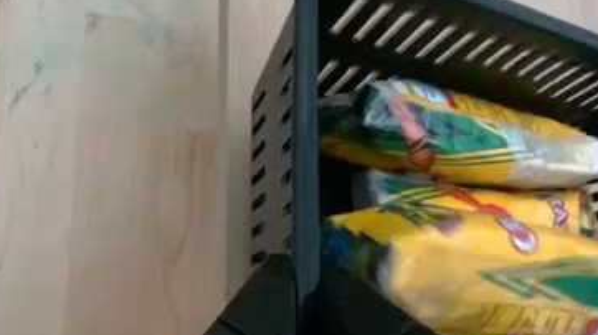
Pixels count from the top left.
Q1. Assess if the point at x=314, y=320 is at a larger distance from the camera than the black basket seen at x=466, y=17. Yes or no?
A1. No

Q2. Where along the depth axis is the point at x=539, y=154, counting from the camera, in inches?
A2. 6.5 in

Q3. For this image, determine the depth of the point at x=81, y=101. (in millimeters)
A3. 293 mm

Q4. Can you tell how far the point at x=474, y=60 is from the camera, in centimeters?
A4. 16.3 cm

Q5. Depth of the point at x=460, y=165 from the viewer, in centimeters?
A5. 15.5 cm

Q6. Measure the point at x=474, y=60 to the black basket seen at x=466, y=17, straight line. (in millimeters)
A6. 18 mm

